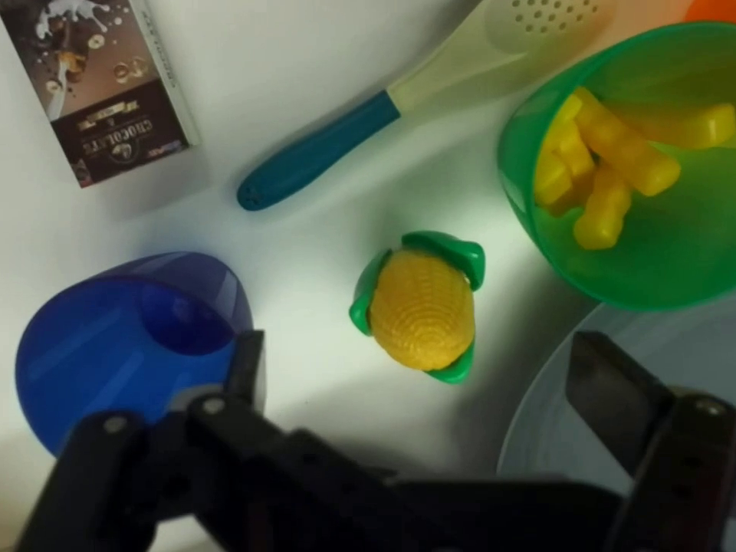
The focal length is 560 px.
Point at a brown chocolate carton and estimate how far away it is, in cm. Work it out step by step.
Pixel: (107, 83)
Opposite edges: (37, 96), (156, 47)
Size in pixels = sqrt((156 - 37)^2 + (96 - 47)^2) = 129 px
True size: about 4.9 cm
Depth = focal length * true size / size in pixels = 560 * 4.9 / 129 = 21.3 cm
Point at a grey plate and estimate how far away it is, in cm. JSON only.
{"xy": [545, 441], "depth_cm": 25.9}
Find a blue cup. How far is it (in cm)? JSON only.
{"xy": [96, 337], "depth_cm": 22.6}
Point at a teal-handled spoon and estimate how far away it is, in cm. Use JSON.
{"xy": [426, 86], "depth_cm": 21.4}
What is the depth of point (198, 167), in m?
0.236
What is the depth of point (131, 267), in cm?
19.9
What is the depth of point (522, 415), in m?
0.228
